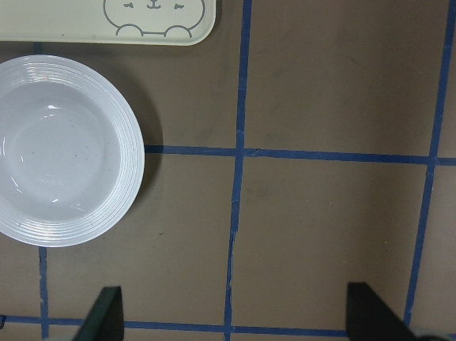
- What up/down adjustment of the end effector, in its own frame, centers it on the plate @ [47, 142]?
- 47 mm up
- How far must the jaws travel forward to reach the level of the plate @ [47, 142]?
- 292 mm
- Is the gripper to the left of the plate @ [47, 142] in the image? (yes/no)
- no
